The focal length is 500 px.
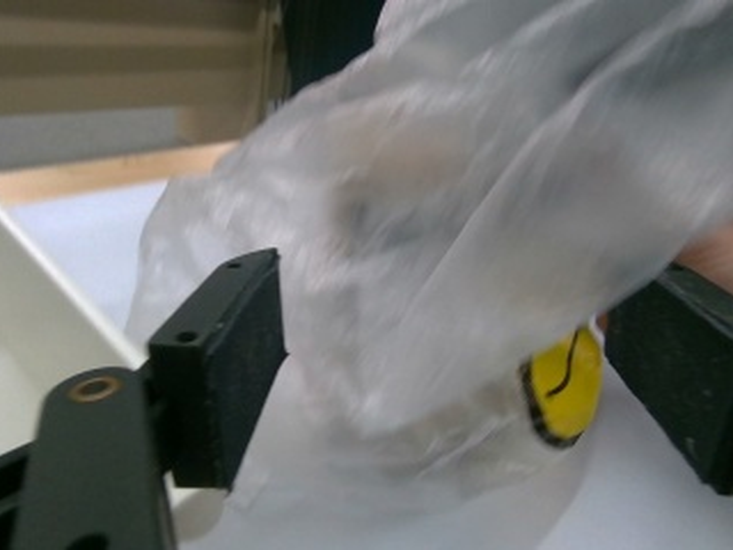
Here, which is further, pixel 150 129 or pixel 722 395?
pixel 150 129

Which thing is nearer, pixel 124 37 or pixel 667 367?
pixel 667 367

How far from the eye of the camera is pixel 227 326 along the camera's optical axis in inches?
3.00

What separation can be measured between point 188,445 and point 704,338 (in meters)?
0.08

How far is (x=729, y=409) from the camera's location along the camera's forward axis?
6.8cm

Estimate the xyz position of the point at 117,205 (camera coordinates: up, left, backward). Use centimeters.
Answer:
(5.2, 18.6, -38.3)

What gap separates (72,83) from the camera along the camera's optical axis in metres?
1.39

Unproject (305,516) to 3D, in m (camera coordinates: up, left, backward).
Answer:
(-0.098, 0.024, -0.203)

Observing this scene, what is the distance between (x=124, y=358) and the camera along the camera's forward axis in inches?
6.03

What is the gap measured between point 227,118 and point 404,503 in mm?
1878

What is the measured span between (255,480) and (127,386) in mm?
157

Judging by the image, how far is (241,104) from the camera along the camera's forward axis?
1.80 meters

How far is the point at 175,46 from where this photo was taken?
5.026 ft

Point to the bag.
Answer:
(461, 207)

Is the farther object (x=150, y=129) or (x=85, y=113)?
(x=150, y=129)

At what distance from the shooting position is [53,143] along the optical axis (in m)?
1.94

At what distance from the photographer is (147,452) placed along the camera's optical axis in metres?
0.06

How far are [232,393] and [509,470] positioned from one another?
19.2cm
